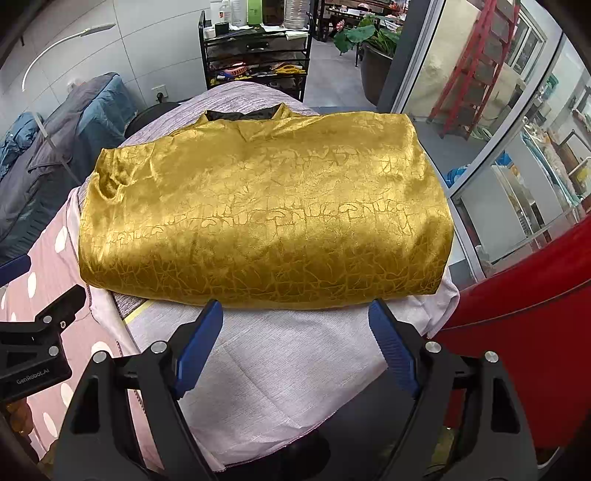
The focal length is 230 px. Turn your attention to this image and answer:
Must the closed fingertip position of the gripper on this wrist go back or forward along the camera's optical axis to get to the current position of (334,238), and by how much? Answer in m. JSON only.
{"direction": "forward", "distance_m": 0.072}

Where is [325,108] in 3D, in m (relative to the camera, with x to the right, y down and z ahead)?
(0.292, -1.116, 1.642)

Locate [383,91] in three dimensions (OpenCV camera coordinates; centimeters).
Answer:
(77.4, -125.7, 145.7)

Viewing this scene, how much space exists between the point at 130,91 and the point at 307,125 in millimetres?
1446

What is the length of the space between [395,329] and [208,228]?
18.3cm

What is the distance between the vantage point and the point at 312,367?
9.81 inches

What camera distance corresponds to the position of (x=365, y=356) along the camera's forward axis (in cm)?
25.2

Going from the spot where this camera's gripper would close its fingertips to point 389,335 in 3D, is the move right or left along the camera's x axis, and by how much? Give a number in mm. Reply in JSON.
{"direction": "right", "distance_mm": 43}

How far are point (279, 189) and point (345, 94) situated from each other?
85.04 inches

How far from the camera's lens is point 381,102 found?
1.55 metres

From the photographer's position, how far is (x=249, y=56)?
0.53 metres

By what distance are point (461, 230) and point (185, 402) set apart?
4.875 feet

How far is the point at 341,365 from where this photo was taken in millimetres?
249

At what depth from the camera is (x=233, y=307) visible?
9.42 inches

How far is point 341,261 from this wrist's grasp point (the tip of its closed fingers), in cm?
9.0

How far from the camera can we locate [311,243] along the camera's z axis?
201mm

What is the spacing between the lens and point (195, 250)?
0.21m

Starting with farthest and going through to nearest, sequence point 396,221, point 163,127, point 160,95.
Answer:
point 160,95 > point 163,127 > point 396,221

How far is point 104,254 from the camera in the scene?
0.730ft

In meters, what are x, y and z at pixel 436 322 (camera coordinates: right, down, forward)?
(0.235, 0.128, 0.295)

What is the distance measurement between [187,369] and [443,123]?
2327 mm

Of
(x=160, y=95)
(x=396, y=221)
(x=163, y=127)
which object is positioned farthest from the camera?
(x=160, y=95)

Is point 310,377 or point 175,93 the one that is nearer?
point 310,377

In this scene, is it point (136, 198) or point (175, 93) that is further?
point (175, 93)

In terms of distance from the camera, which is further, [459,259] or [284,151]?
[459,259]

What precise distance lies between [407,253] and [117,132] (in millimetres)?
1146

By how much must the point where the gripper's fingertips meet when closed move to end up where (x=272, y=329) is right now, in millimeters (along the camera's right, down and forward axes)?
(-23, 70, 138)
